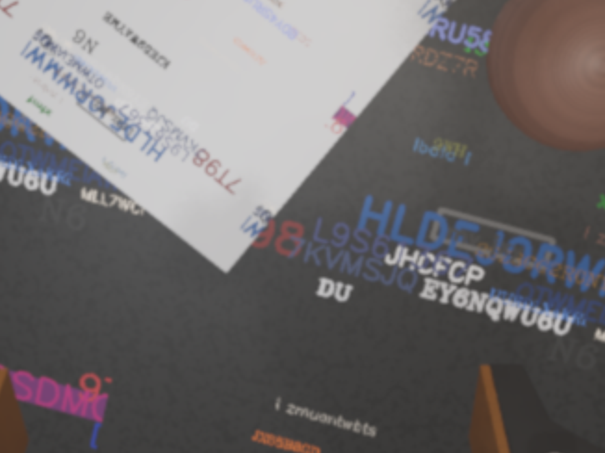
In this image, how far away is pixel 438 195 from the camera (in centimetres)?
36.0

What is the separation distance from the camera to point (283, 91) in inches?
13.92

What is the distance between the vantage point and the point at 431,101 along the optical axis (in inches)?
13.75

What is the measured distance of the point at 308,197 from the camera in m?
0.365

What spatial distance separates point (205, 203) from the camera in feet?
1.213

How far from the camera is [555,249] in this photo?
36.1cm

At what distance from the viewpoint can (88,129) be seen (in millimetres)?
365

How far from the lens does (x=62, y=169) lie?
0.372 meters
